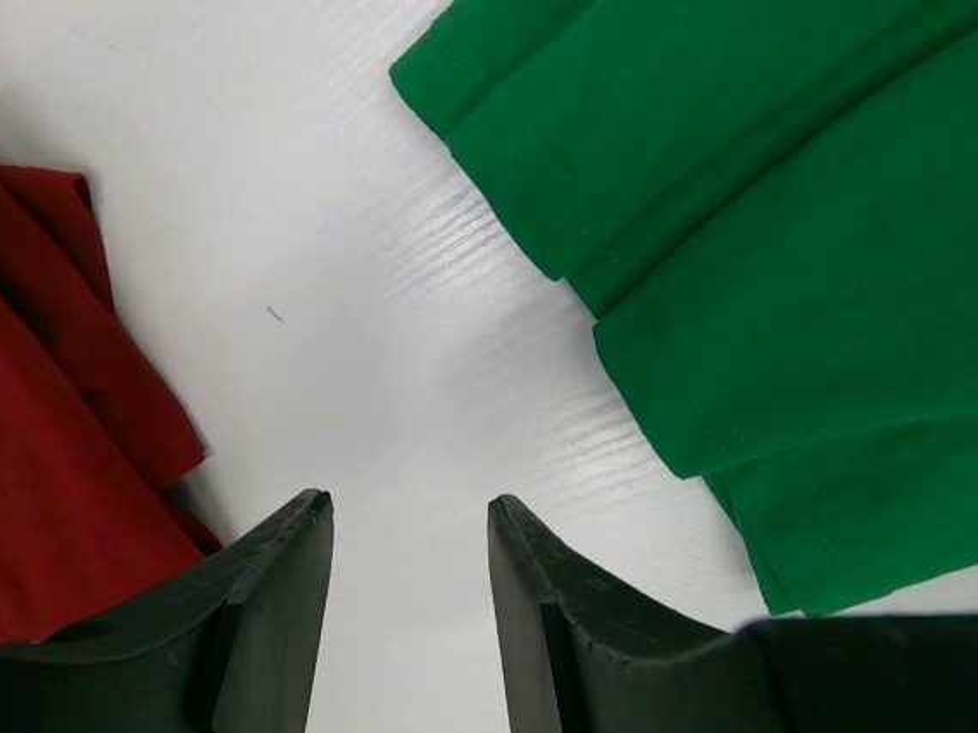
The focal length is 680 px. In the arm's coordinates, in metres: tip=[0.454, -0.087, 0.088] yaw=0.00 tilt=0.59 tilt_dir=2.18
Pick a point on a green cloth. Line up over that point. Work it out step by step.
Green cloth: pixel (742, 173)
Going straight down, the gripper lands at: (491, 391)
Offset right in the picture ≈ 0.061 m
Offset up in the picture ≈ 0.065 m
Picture right, in the arm's axes = (cos(yaw), sin(yaw)) = (cos(0.00), sin(0.00)) = (1.000, 0.000)
Picture up, in the arm's axes = (-sin(yaw), cos(yaw)) = (0.000, 1.000)
Move = offset right × picture right + offset up × picture up = 0.061 × (1.000, 0.000) + 0.065 × (0.000, 1.000) = (0.061, 0.065) m
New position = tip + move = (0.454, -0.087) + (0.061, 0.065) = (0.515, -0.022) m
Distance to move = √(0.061² + 0.065²) = 0.089 m
Already lined up (within 0.02 m)? 0.089 ≥ 0.02, so no
